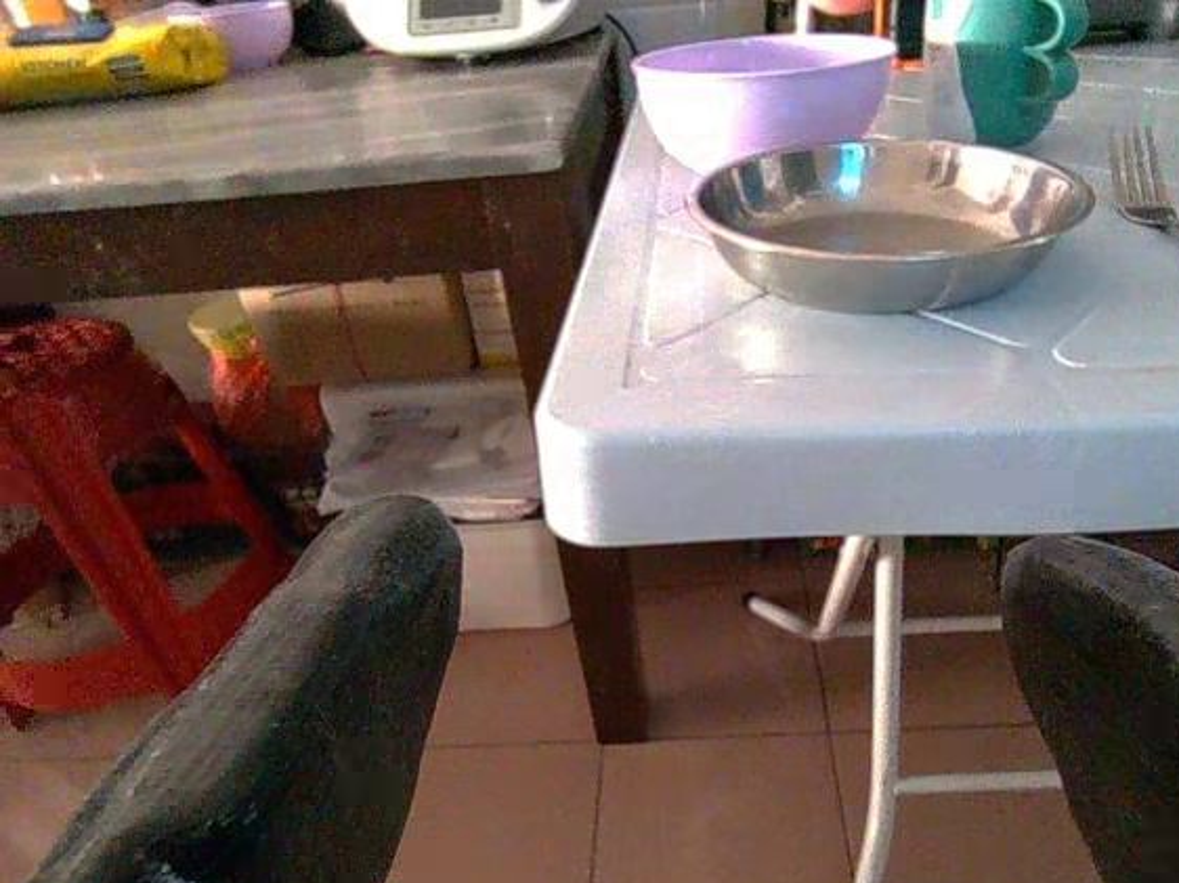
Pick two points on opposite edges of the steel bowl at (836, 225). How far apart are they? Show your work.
True span ≈ 13.5 cm
Edges: (701, 225), (1075, 225)
Span in the image = 1075 − 701 = 374 px
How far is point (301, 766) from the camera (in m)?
0.061
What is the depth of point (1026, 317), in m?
0.305
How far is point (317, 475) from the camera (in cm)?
133.5
